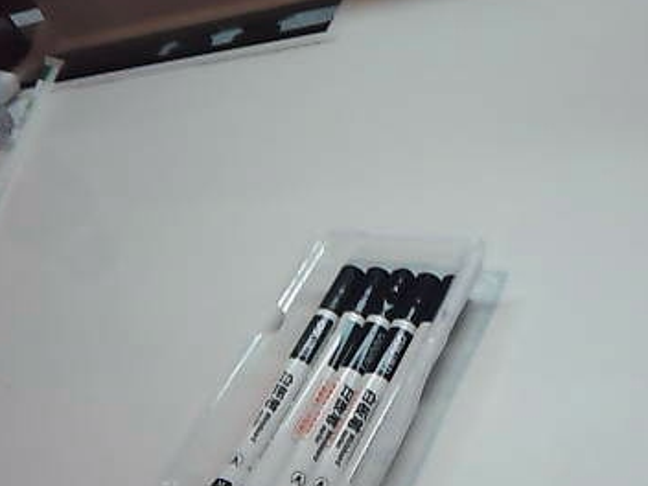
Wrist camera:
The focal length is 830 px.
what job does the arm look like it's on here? It looks like it's handling or approaching a clear case of markers on a table, though no grasp is visible yet.
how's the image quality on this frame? Soft and a bit blurry, with dull lighting.
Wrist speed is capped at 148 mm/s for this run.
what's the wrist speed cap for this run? The wrist speed cap is 148 mm/s.
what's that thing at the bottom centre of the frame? It's a clear plastic case holding several black-capped whiteboard markers.
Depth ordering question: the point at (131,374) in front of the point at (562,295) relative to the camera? No.
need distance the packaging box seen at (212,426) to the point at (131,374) 3.3 inches.
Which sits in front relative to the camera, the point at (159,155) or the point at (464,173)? The point at (464,173).
